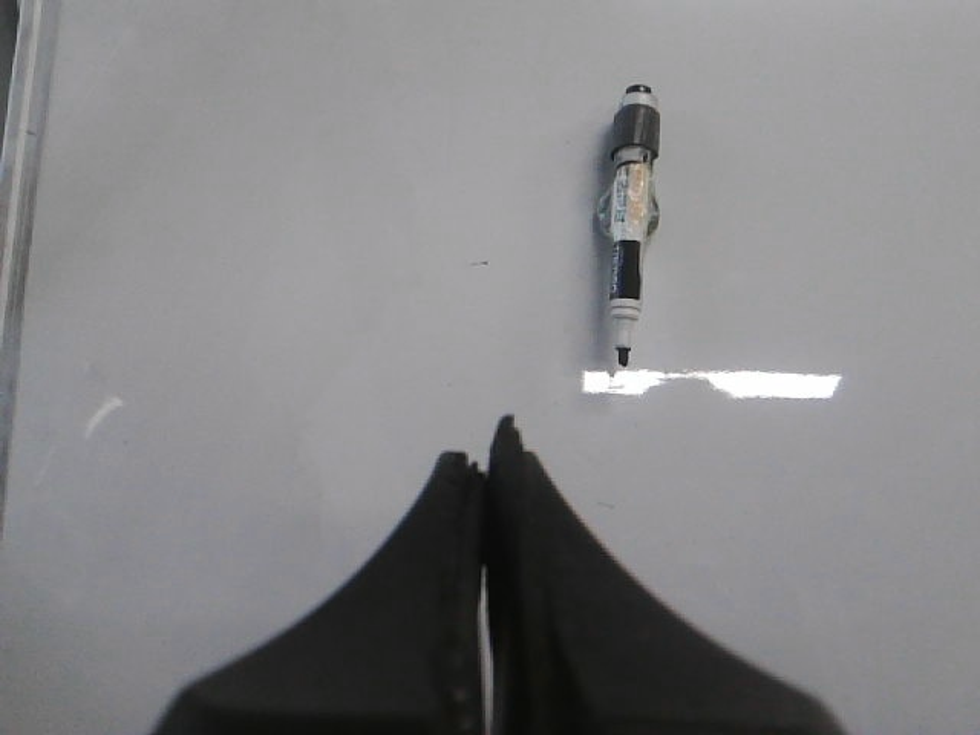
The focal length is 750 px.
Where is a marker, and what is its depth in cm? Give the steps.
Pixel: (630, 230)
Edge pixels: (624, 366), (630, 86)
Apparent size = √((630 - 624)² + (366 - 86)²) = 280 px
True size ≈ 13.8 cm
Depth = focal length × true size / apparent size = 750 × 13.8 / 280 = 37.0 cm
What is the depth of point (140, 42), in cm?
41.0
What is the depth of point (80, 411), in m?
0.378
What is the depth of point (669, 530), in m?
0.354
